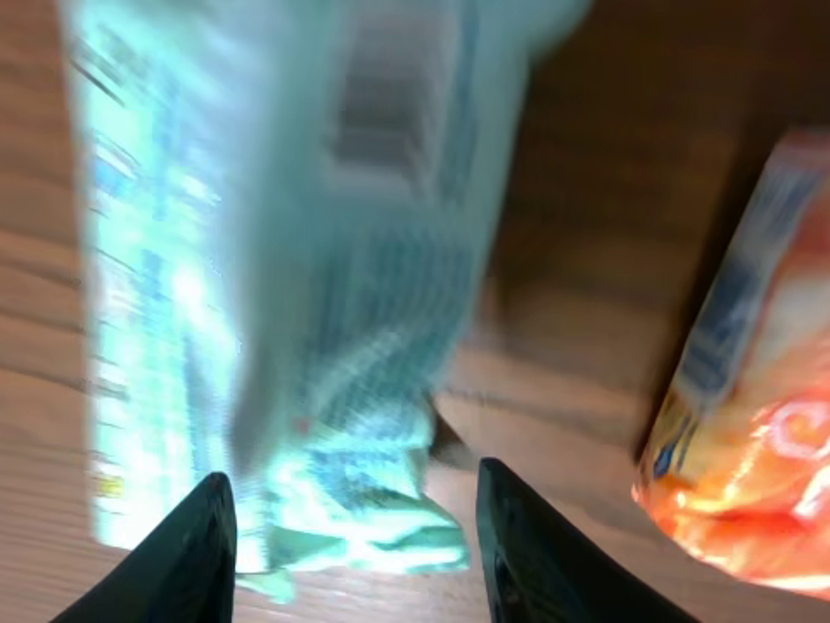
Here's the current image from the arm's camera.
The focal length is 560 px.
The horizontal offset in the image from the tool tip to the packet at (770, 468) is 7.1 centimeters to the right.
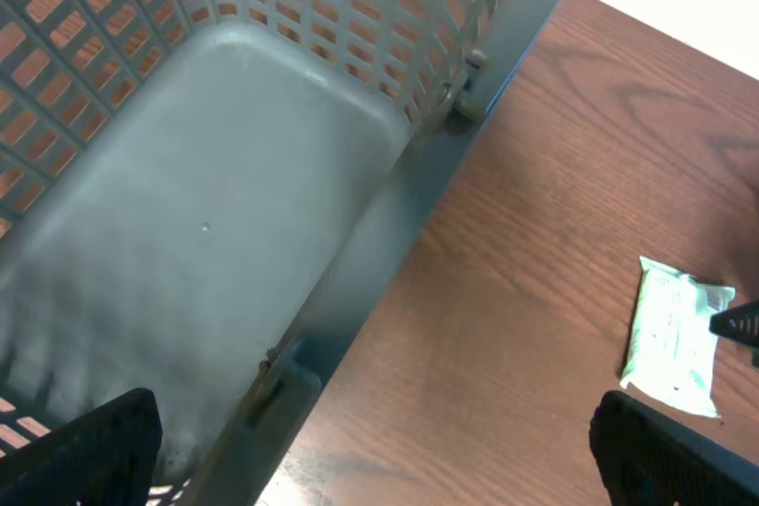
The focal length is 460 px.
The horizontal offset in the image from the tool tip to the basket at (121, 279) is 21.4 centimeters to the left.
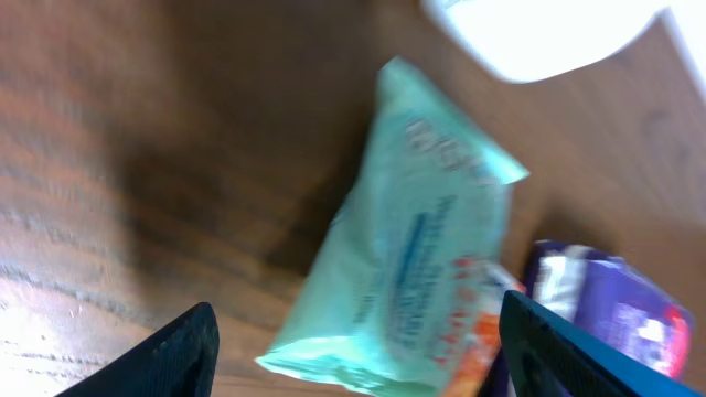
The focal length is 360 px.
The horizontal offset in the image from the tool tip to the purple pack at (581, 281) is 13.4 centimeters to the right.
